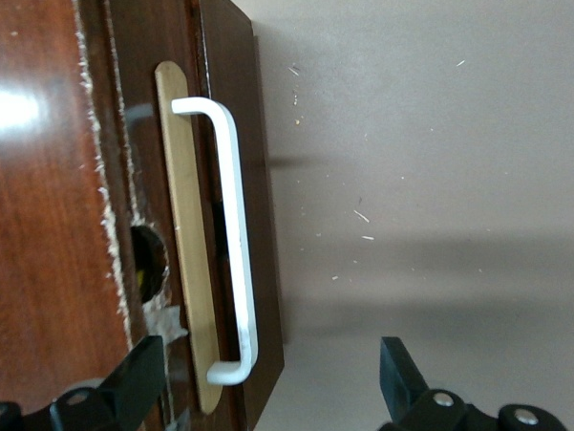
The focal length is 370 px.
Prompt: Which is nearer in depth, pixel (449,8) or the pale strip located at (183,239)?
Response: the pale strip located at (183,239)

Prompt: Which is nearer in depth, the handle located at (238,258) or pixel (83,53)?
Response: pixel (83,53)

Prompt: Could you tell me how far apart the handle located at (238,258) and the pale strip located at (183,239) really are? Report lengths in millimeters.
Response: approx 31 millimeters

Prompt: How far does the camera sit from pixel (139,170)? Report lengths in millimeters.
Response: It's roughly 174 millimeters from the lens.

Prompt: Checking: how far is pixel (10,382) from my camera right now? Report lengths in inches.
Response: 7.5 inches, roughly.

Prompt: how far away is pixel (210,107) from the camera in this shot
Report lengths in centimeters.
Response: I'd estimate 19.3 centimeters.

